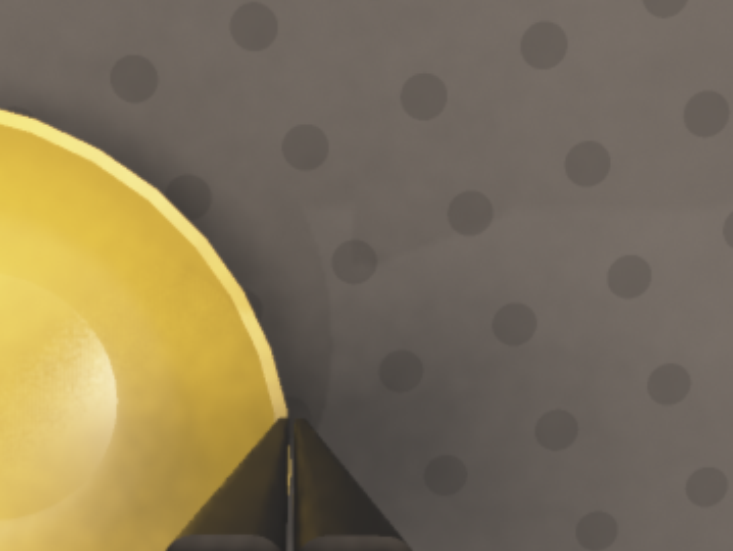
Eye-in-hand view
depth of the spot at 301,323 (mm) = 220
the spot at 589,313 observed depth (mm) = 229
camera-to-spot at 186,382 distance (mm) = 208
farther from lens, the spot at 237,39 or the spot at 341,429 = spot at 341,429
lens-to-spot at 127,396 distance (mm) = 216
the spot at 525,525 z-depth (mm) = 244
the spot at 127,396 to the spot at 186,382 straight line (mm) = 21
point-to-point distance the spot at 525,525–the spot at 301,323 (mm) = 95
